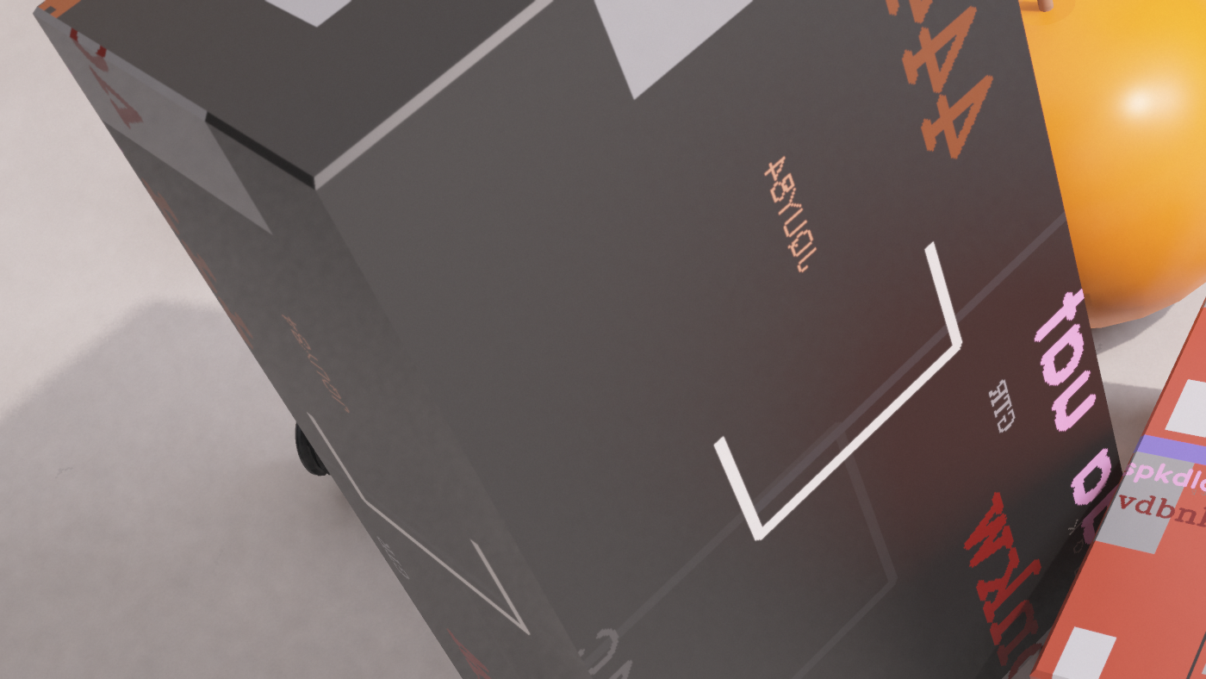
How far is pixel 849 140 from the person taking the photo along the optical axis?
242 mm

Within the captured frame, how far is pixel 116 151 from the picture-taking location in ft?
1.708

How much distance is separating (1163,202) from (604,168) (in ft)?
0.469

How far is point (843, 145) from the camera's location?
0.792ft

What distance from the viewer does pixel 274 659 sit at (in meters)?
0.375

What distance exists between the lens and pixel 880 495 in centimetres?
27.5

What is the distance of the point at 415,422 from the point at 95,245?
287 millimetres

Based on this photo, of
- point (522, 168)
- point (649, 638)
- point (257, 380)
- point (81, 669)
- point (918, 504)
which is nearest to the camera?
point (522, 168)

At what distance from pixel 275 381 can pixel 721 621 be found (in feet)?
0.238

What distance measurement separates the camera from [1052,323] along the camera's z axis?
0.939 feet

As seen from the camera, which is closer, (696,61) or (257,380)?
(696,61)

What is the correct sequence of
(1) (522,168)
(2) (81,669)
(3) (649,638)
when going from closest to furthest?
(1) (522,168) → (3) (649,638) → (2) (81,669)

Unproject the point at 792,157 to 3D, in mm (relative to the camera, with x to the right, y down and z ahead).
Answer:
(23, -22, 236)

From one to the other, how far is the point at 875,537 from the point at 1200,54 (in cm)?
11.0

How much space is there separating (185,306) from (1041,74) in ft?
0.729

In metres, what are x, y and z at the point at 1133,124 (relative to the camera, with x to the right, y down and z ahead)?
(0.087, -0.035, 0.322)

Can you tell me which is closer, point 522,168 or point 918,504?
point 522,168

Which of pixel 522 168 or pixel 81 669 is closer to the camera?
pixel 522 168

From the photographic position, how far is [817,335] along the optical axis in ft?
0.828

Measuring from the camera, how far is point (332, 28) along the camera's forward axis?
21.2cm

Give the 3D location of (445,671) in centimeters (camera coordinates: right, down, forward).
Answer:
(-2.9, 6.1, 36.0)

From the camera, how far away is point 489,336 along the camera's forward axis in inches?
8.50

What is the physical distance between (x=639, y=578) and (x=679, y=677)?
2.1 cm
